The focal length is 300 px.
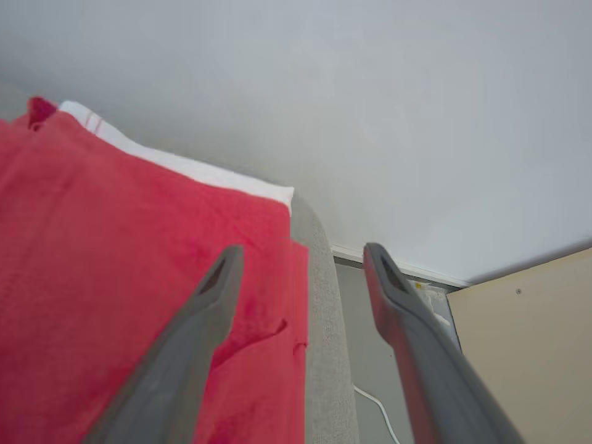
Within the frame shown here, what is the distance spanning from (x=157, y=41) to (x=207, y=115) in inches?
3.39

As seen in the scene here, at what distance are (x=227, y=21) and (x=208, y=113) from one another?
0.341 ft

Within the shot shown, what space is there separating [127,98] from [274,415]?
0.353 metres

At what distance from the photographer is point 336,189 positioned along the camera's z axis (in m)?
0.488

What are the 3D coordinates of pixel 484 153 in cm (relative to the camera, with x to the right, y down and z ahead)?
(26.6, -9.7, 41.9)

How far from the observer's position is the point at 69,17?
0.931 ft

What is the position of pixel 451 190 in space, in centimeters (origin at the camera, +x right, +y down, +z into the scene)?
(25.4, -5.1, 48.5)

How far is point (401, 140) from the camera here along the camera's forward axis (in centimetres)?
40.4

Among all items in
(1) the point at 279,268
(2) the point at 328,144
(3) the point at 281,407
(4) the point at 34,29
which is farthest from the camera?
(2) the point at 328,144

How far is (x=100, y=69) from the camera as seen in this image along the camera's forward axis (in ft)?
1.063

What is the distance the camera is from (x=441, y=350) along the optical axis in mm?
65

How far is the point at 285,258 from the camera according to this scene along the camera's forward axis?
0.749ft

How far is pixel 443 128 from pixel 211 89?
11.25 inches

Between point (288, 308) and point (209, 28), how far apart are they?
265mm

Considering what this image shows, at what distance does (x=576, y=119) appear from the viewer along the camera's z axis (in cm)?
36.7

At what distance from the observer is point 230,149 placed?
1.356ft

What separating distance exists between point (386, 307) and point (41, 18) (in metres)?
0.383

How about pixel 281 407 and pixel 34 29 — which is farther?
pixel 34 29

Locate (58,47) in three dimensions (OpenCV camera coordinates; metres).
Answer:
(-0.227, -0.167, 0.304)

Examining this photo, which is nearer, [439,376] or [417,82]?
[439,376]

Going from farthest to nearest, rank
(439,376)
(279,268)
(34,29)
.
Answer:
(34,29), (279,268), (439,376)

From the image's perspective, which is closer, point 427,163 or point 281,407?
point 281,407

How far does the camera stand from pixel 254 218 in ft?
0.755
